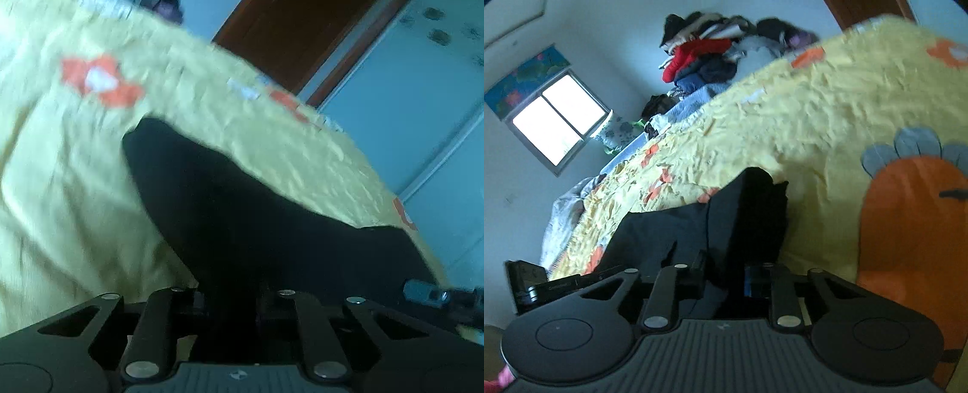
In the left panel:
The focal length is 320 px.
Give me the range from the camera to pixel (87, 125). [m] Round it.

around 0.20 meters

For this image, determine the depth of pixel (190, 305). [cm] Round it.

around 10 centimeters

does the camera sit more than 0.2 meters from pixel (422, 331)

no

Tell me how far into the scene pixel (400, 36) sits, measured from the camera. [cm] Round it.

around 119 centimeters

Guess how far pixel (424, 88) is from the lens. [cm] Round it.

around 102 centimeters

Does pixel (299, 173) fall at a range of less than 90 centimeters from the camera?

yes

